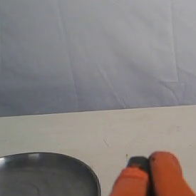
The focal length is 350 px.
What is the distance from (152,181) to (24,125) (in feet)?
2.029

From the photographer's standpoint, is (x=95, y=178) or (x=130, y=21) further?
(x=130, y=21)

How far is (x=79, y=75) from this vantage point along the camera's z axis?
0.742 metres

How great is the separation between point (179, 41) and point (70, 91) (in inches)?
9.96

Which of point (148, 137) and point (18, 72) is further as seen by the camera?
point (18, 72)

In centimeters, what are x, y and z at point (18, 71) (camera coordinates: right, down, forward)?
(-16.1, -5.6, 75.6)

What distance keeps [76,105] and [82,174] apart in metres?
0.285

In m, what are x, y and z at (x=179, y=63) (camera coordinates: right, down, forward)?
(0.166, -0.071, 0.700)

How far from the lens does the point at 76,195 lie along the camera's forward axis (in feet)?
1.553

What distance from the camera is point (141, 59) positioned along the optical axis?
0.707m

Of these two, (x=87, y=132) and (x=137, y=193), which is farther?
(x=87, y=132)

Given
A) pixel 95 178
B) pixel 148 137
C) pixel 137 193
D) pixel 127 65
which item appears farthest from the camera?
pixel 127 65

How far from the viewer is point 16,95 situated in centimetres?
78.4

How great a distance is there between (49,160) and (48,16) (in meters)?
0.289

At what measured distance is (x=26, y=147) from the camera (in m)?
0.617

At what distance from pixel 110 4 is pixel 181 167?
0.336 metres

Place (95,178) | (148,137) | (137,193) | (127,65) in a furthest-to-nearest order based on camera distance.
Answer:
(127,65)
(148,137)
(95,178)
(137,193)

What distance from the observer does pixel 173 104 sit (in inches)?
29.35

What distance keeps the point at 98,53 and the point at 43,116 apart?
16.5cm

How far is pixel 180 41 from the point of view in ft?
2.226

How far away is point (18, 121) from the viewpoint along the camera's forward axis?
71.5cm

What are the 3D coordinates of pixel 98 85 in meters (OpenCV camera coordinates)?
(0.000, -0.026, 0.747)

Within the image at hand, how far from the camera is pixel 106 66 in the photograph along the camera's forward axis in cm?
72.4
